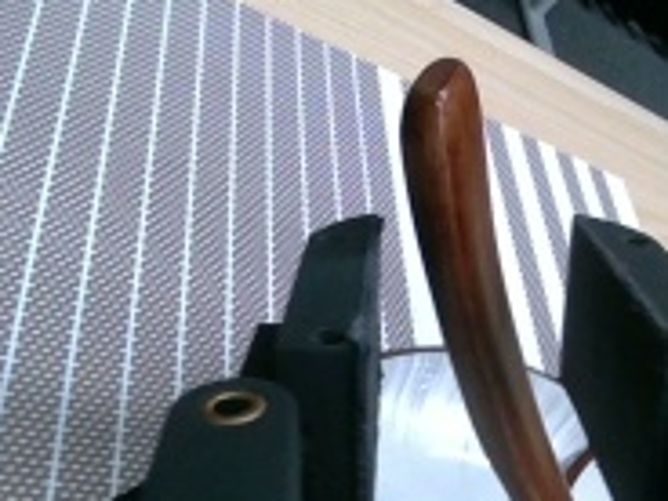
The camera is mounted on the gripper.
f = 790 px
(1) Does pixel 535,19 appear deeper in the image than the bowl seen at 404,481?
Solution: Yes.
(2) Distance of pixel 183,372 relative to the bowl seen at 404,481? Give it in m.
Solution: It's about 0.062 metres.
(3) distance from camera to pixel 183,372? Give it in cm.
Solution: 20.2 centimetres.
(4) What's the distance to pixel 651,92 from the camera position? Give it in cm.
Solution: Somewhere near 240.5 centimetres.
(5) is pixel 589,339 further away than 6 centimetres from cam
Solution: Yes.
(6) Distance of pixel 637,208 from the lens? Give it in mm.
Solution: 387 millimetres.
